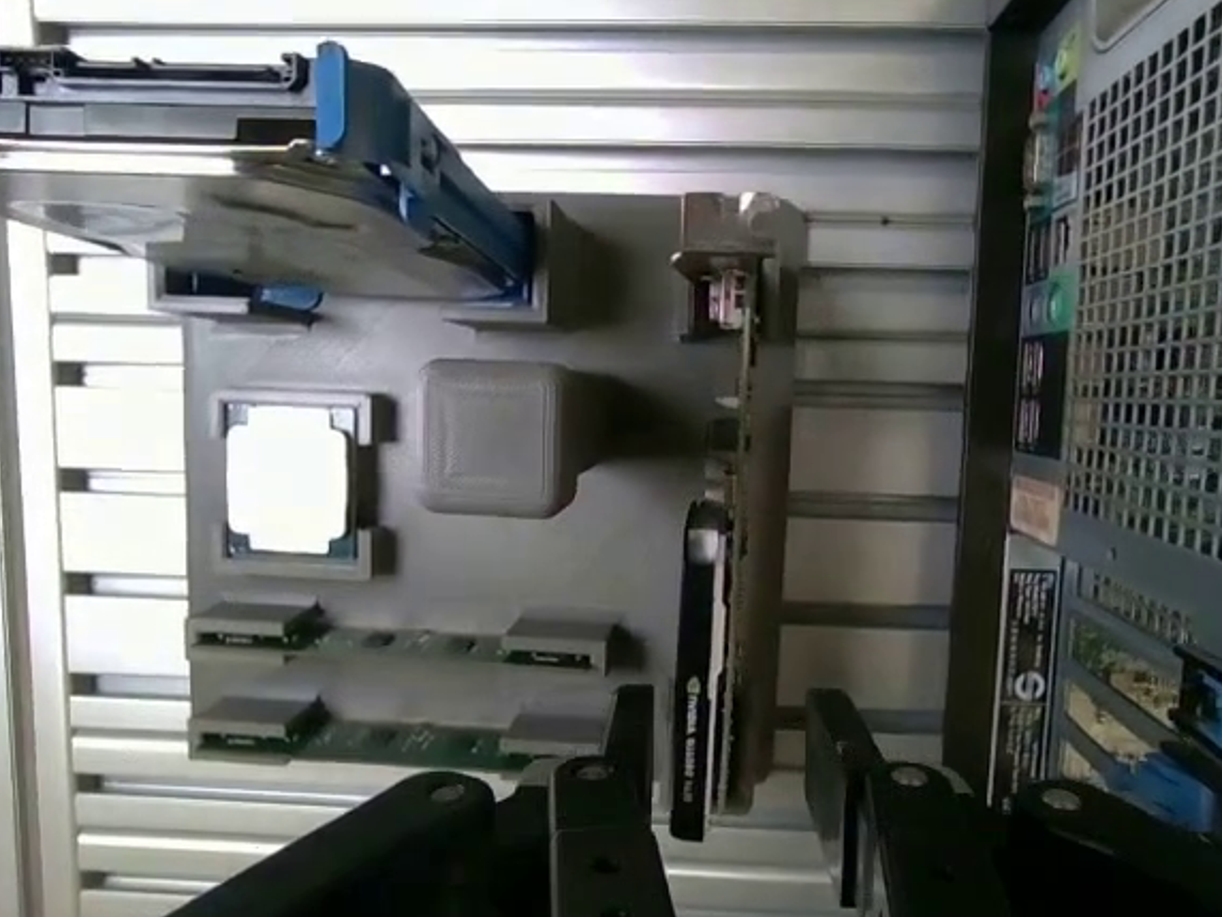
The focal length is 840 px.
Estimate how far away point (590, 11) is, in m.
0.290
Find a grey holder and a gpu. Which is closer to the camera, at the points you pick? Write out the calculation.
Grey holder: pixel (500, 441), depth ~ 15.5 cm
Gpu: pixel (712, 603), depth ~ 22.2 cm
Depths: 15.5 < 22.2
Closer: grey holder
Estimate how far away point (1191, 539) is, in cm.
17.5
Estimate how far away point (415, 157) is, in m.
0.155
